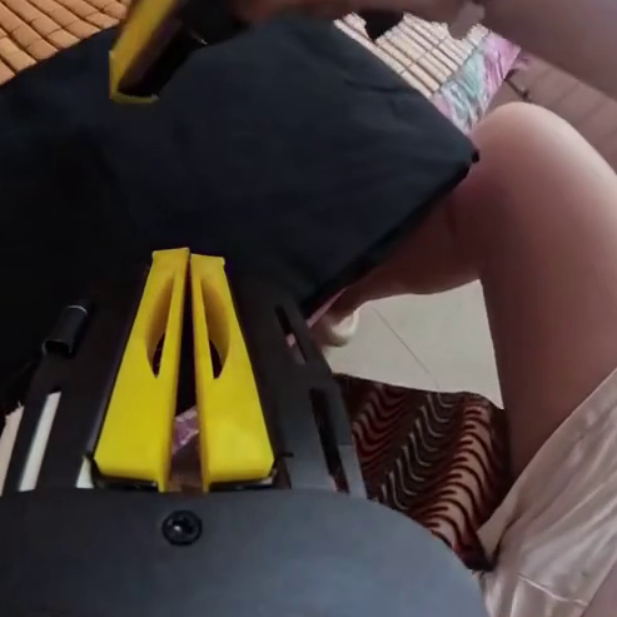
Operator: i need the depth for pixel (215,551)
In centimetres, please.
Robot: The depth is 4.8 centimetres.
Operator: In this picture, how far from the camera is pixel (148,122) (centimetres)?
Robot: It's 23.5 centimetres away.
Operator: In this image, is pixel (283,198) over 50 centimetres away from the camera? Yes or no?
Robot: no
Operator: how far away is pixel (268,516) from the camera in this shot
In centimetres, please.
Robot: Maybe 5.5 centimetres.
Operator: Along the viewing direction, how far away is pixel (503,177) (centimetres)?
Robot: Depth: 32.9 centimetres.
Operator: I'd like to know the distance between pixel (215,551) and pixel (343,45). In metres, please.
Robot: It comes to 0.427 metres.
